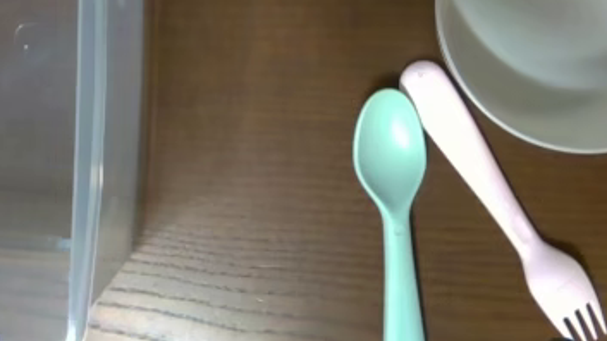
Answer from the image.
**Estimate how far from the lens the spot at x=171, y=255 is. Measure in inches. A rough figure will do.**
Roughly 11in from the viewpoint.

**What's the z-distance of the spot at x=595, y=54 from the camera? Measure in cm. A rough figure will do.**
Roughly 26cm from the viewpoint.

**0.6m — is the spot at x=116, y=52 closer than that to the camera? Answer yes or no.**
yes

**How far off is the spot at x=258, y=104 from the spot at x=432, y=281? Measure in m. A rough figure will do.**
Around 0.12m.

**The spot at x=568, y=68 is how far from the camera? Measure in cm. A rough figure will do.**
Looks like 27cm.

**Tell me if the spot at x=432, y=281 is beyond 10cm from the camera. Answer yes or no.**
yes

